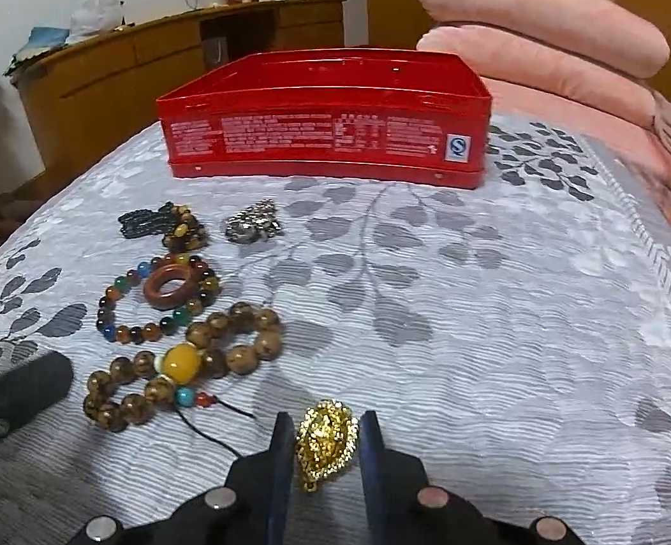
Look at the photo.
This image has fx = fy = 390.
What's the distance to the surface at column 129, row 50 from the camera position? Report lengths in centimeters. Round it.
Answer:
about 128cm
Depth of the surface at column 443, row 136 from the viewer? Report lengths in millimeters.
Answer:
about 243mm
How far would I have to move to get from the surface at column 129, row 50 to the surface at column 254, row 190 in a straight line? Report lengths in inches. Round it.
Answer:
about 62in
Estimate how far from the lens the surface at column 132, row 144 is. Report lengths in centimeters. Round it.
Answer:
about 39cm
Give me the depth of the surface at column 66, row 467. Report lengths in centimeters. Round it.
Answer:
about 11cm
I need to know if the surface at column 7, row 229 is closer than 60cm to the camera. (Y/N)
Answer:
N
